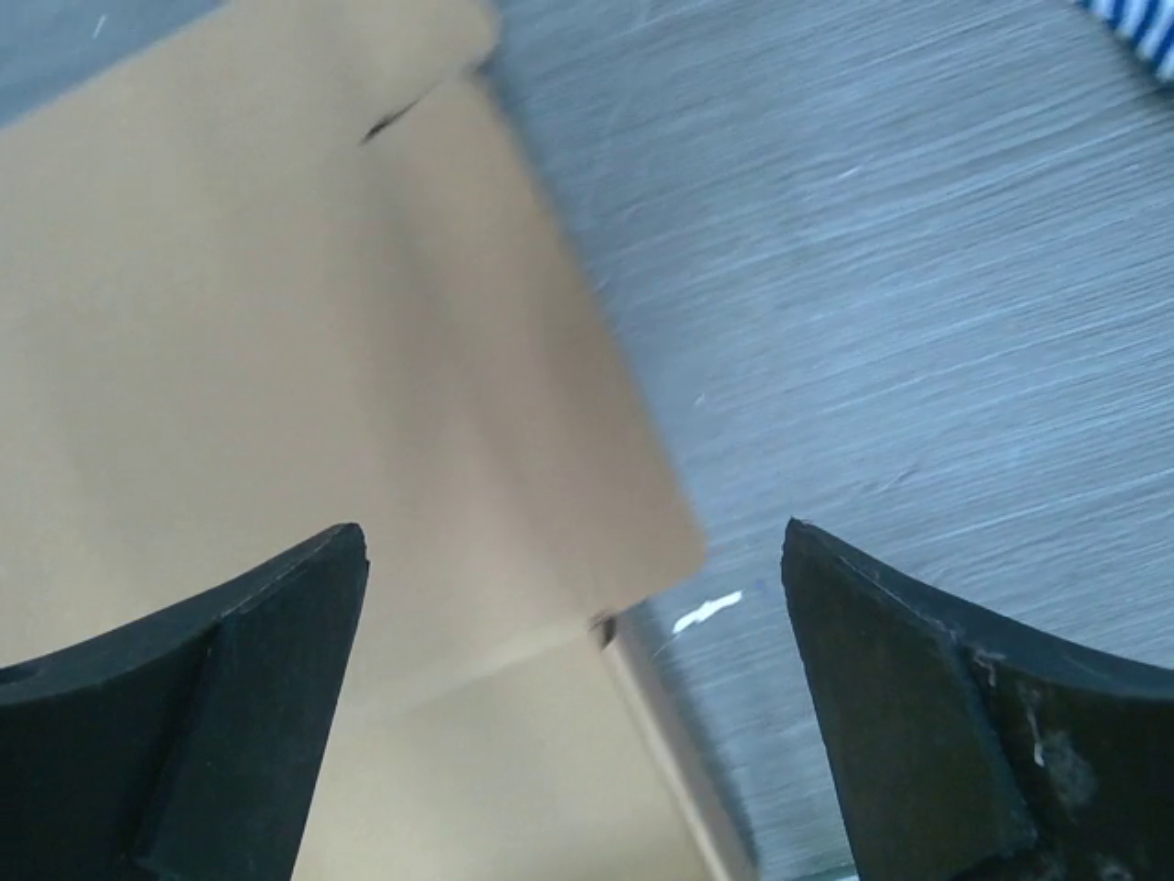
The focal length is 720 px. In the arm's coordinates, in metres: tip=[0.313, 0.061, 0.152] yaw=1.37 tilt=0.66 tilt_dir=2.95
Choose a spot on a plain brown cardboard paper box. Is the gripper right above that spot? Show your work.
Plain brown cardboard paper box: pixel (283, 325)
Going straight down, the gripper lands at: (576, 417)
Error right in the picture ≈ -0.113 m
Error up in the picture ≈ 0.037 m
Picture right, in the arm's axes = (cos(yaw), sin(yaw)) = (cos(1.37), sin(1.37)) = (0.199, 0.980)
Picture up, in the arm's axes = (-sin(yaw), cos(yaw)) = (-0.980, 0.199)
Move = error right * picture right + error up * picture up = -0.113 * (0.199, 0.980) + 0.037 * (-0.980, 0.199) = (-0.059, -0.103) m
Target = tip + move = (0.313, 0.061) + (-0.059, -0.103) = (0.254, -0.042) m
Distance to move = sqrt((-0.059)^2 + (-0.103)^2) = 0.119 m
Lined up (within 0.02 m)? 0.119 >= 0.02, so no
